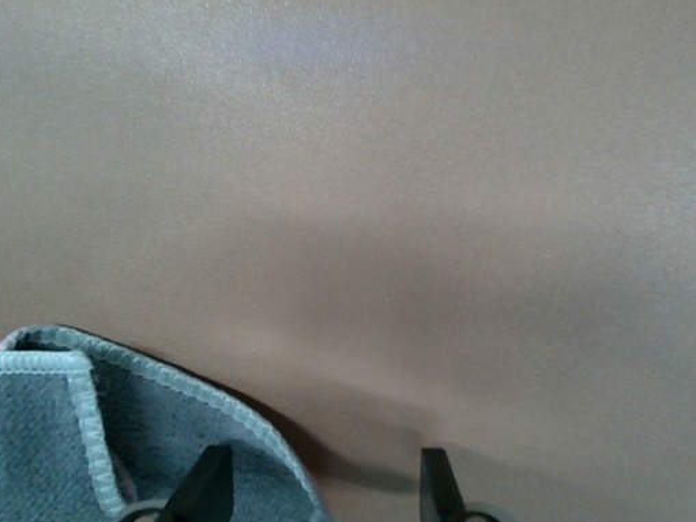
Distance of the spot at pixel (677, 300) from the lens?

14.2 centimetres

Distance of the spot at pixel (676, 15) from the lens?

13.1 centimetres

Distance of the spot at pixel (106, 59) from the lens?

14.3 centimetres

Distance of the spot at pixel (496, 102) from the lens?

13.8 centimetres

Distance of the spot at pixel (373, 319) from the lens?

15.0 centimetres

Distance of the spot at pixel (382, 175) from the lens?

14.3 centimetres

